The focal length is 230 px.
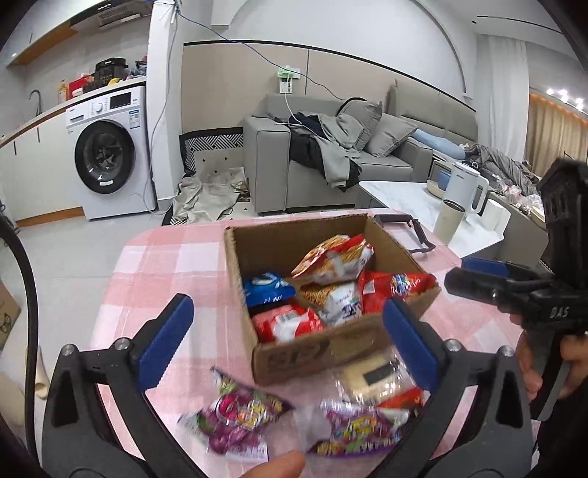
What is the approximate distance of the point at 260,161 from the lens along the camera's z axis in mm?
1517

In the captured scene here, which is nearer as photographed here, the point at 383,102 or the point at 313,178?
the point at 313,178

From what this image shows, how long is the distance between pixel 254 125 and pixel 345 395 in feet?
5.738

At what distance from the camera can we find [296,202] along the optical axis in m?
1.815

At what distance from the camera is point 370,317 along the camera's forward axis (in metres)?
0.217

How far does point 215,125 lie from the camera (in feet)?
6.976

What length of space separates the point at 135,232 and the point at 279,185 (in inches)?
47.27

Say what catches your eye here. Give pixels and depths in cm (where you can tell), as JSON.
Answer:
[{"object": "pink checked tablecloth", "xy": [154, 264], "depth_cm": 43.8}, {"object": "open cardboard box", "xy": [319, 353], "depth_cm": 22.6}, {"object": "clear biscuit packet", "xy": [370, 374]}, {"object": "white kettle", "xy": [466, 186], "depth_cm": 92.3}]

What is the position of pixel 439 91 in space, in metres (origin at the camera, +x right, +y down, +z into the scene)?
(2.370, -2.185, 2.439)

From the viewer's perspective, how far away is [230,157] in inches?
92.67

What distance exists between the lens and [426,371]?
6.0 cm

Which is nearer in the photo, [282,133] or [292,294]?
[292,294]

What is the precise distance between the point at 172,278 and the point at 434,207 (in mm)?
1316

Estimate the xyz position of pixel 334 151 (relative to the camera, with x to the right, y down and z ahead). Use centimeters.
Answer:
(35.9, -60.5, 163.3)

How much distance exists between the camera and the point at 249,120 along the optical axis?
1.816 meters

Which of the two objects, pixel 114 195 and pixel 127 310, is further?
pixel 114 195

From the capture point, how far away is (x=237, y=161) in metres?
2.397

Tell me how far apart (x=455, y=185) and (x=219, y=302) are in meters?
1.260
